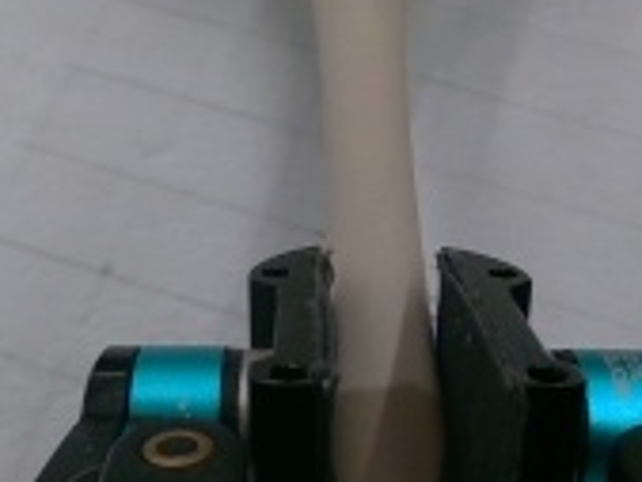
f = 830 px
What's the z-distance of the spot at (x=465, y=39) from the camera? 169 millimetres
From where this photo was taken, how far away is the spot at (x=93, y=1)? 171 millimetres
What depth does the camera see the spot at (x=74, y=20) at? 169 millimetres
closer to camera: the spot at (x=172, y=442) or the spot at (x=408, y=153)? the spot at (x=172, y=442)
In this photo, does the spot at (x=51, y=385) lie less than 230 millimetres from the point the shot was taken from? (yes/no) yes
